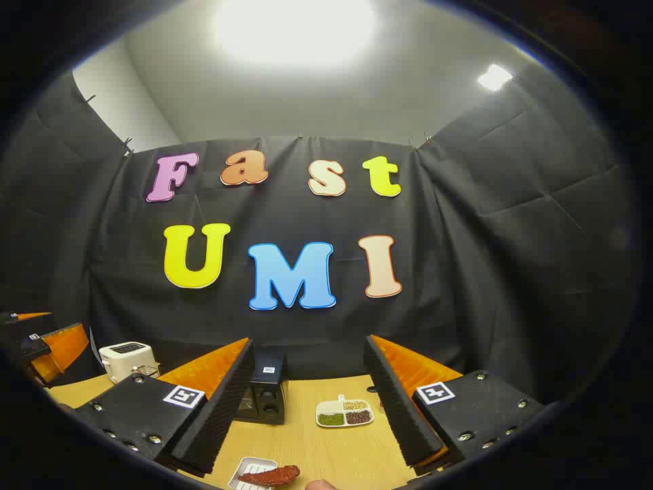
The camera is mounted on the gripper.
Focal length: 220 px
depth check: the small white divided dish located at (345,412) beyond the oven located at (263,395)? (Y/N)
Y

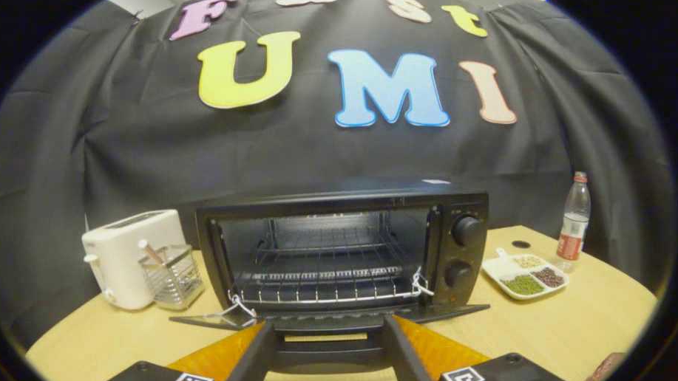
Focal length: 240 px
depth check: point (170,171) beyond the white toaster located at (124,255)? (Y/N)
Y

